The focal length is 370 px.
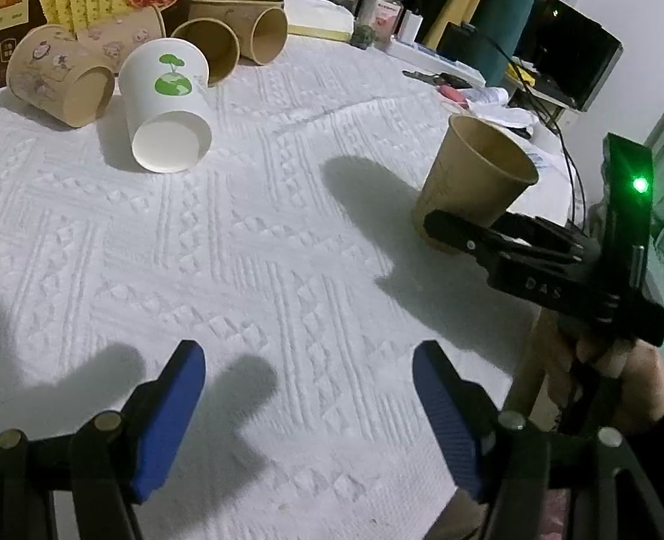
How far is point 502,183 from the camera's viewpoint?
0.204 metres

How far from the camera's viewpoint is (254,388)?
15.9cm

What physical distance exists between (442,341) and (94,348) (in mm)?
189

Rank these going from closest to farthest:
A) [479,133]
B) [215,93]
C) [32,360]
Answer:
[32,360], [479,133], [215,93]

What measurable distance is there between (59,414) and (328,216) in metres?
0.200

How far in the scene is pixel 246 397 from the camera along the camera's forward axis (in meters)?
0.155

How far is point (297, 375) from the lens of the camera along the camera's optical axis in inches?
6.72

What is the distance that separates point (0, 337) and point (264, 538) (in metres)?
0.151

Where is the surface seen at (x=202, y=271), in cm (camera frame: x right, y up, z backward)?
(-6.9, -0.1, -18.8)

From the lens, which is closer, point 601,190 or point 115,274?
point 115,274

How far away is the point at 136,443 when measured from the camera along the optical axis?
0.216 feet

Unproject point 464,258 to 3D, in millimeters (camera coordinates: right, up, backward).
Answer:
(102, 8, -270)

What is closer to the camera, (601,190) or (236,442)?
(236,442)

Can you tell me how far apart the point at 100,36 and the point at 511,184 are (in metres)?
0.358

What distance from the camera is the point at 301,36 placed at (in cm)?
48.6

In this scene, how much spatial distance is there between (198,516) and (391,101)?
44.3 centimetres

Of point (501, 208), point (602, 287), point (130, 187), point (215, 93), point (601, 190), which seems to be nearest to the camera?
point (602, 287)

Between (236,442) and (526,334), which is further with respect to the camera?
(526,334)

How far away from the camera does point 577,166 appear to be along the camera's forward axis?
1762 millimetres

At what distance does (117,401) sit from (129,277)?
66 mm

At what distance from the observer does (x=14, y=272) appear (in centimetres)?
14.1

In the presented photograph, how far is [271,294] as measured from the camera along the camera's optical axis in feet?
0.636

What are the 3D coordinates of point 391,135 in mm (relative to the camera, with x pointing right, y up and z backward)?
(62, 136, -355)
